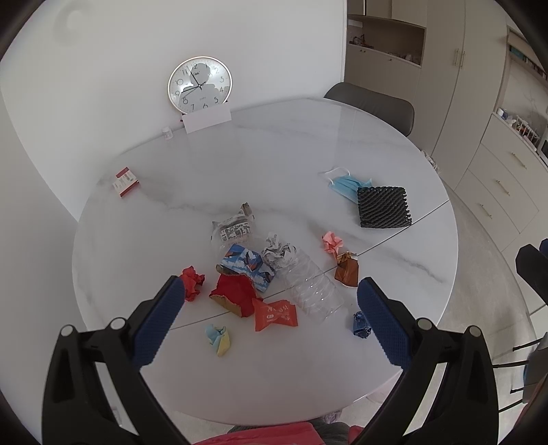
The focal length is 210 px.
Input: Between the spot at <368, 272> and the spot at <370, 132>, what's closest to the camera? Use a full sentence.
Output: Comparing how far the spot at <368, 272> and the spot at <370, 132> are from the camera, the nearer is the spot at <368, 272>.
Input: Between the white card seen at <206, 120> and the torn red box seen at <235, 291>, what's closest to the camera? Use a full sentence.
Output: Comparing how far the white card seen at <206, 120> and the torn red box seen at <235, 291> are from the camera, the nearer is the torn red box.
Input: Between the wall clock seen at <199, 84> and the grey chair seen at <373, 103>, what's closest to the camera? Use a full sentence.
Output: Comparing how far the wall clock seen at <199, 84> and the grey chair seen at <373, 103> are from the camera, the nearer is the wall clock.
Input: Between the red-and-white box seen at <126, 181> and the orange wrapper seen at <276, 315>, what's closest to the camera? Use a full sentence.
Output: Comparing how far the red-and-white box seen at <126, 181> and the orange wrapper seen at <276, 315> are from the camera, the nearer is the orange wrapper.
